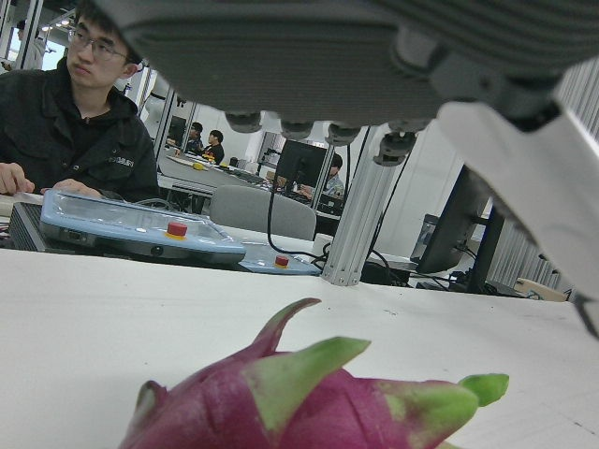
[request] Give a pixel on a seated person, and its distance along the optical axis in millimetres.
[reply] (x=65, y=122), 1227 millimeters
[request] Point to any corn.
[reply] I don't see any corn in this image.
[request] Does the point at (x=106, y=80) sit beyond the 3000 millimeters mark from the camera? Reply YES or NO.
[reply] NO
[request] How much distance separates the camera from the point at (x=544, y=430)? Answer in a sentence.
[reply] In camera coordinates, the point at (x=544, y=430) has a depth of 419 millimeters.
